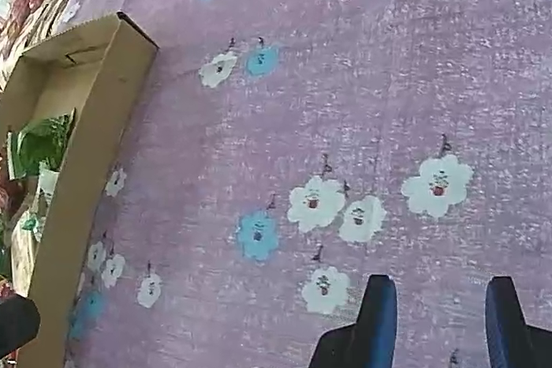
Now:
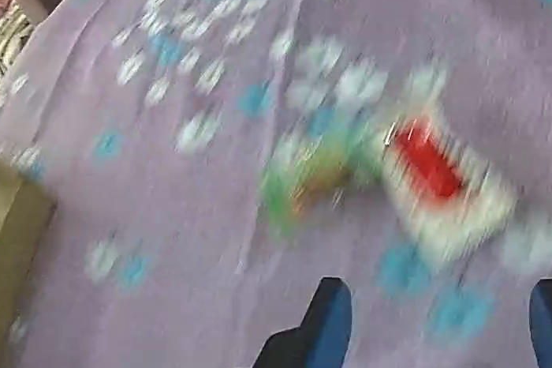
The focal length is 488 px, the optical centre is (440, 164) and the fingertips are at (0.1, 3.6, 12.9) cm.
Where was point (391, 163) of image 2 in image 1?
out of view
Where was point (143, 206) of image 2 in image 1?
[262, 10]
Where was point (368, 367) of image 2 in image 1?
[547, 55]
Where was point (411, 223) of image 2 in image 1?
out of view
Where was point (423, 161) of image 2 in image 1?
out of view
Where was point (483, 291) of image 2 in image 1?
out of view
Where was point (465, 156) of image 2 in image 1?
out of view
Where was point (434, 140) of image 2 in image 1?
out of view
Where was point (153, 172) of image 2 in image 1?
out of view
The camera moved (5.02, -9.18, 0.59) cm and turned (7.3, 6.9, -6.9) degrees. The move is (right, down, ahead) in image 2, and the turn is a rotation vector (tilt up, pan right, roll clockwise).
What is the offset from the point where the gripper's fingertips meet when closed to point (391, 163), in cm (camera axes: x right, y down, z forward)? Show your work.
Same point in image 1: out of view, so can't triangulate
Estimated depth ~ 20.9 cm
Right of the camera = (x - centre x) * depth / focal length = (391 - 440) * 20.9 / 488 = -2.1 cm
Down from the camera = (y - centre y) * depth / focal length = (163 - 164) * 20.9 / 488 = 0.0 cm
From the fingertips = (right, down, depth) - fingertips = (-2.1, 0.0, 20.9) - (0.1, 3.6, 12.9) = (-2.2, -3.6, 8.0) cm
Would the fingertips close on that exact spot? no
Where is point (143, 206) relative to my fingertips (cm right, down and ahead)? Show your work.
Same point in image 1: (262, 10)
Lens distortion: too large to triangulate
Estimated depth ~ 23.7 cm
Right of the camera ~ -16.7 cm
Down from the camera ~ 2.4 cm
From the fingertips = (right, down, depth) - fingertips = (-16.7, 2.4, 23.7) - (0.1, 3.6, 12.9) = (-16.8, -1.2, 10.8) cm
Would the fingertips close on that exact spot? no
